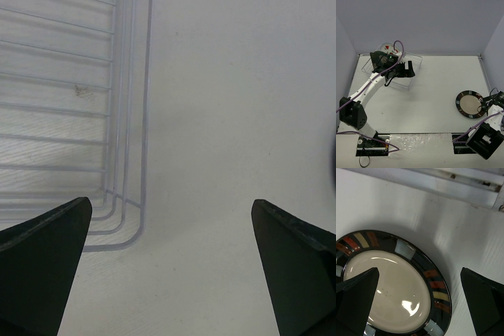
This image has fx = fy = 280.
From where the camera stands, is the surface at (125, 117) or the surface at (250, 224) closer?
The surface at (125, 117)
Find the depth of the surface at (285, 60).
40.5 cm
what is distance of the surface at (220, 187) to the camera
37.7 cm
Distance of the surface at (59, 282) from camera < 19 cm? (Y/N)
Y
